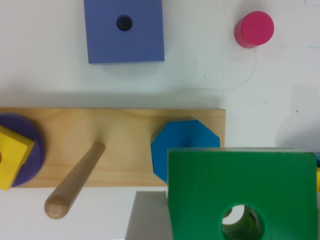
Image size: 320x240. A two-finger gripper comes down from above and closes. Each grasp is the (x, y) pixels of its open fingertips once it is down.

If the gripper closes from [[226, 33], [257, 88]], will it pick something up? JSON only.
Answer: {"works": false, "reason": "slips"}

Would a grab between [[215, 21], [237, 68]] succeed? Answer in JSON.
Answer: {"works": false, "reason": "misses"}

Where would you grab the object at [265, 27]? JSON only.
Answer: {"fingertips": [[240, 7], [262, 54]]}

